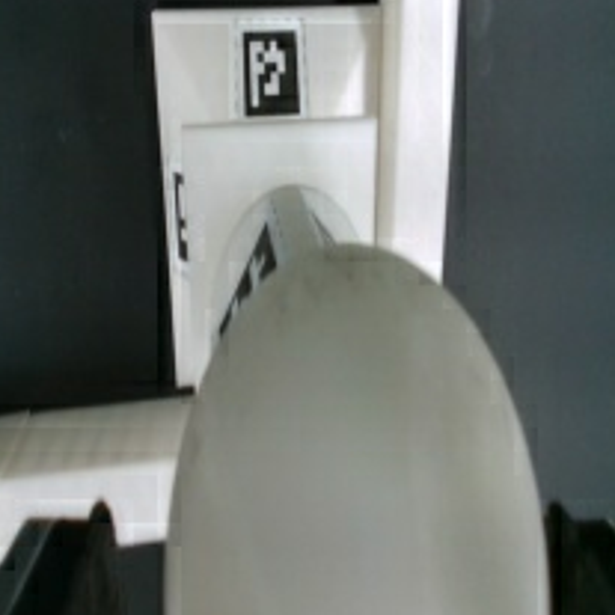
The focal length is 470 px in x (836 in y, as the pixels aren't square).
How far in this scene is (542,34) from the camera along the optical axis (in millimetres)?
198

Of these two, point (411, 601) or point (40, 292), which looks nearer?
point (411, 601)

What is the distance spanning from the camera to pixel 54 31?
174mm

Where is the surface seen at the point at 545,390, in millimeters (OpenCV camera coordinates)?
(117, 23, 233)

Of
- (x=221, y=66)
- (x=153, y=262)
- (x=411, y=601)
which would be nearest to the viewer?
(x=411, y=601)

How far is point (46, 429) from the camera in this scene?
0.19 metres

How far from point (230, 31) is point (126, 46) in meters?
0.04

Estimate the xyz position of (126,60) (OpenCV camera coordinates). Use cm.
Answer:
(-6.9, -5.3, 17.9)

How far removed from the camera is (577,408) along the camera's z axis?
237 mm

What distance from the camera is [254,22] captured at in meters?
0.17

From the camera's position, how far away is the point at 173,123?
17.5 centimetres

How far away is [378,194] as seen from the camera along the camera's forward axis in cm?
18.6

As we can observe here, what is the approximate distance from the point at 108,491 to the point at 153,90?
8.8 centimetres

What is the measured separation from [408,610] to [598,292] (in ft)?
0.67

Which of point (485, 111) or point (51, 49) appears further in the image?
point (485, 111)

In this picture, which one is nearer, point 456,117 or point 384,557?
point 384,557

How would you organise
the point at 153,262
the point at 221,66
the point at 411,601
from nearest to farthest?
1. the point at 411,601
2. the point at 221,66
3. the point at 153,262

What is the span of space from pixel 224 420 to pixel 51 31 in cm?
14.5

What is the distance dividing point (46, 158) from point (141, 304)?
47 millimetres

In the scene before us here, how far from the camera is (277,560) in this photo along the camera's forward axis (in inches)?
2.66

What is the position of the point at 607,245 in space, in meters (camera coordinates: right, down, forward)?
(0.141, -0.016, 0.222)

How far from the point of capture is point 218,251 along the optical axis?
0.14 m

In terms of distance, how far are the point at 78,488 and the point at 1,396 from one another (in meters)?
0.05
